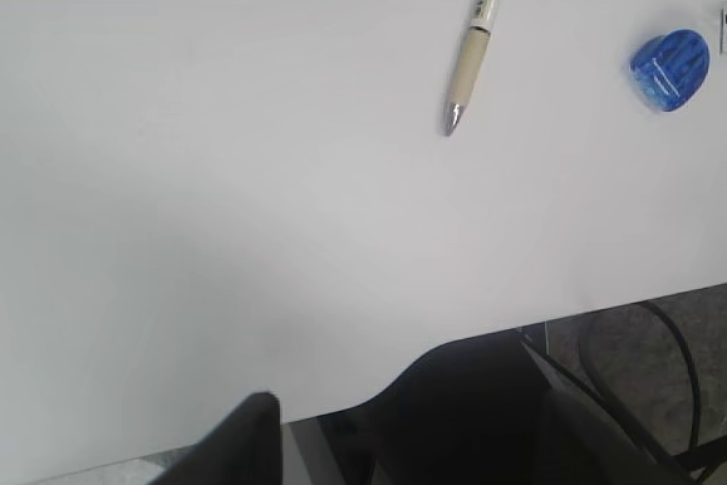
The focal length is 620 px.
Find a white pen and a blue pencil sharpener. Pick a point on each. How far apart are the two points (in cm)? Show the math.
White pen: pixel (476, 43), depth: about 31.7 cm
Blue pencil sharpener: pixel (671, 67), depth: about 34.2 cm
Offset across the image: about 11.0 cm
Depth offset = 34.2 - 31.7 = 2.5 cm
Straight-line distance = sqrt(offset across the image^2 + depth offset^2) = sqrt(11.0^2 + 2.5^2) = 11.3 cm
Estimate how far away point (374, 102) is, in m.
0.315
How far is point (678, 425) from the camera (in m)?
1.427
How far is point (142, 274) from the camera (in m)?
0.294
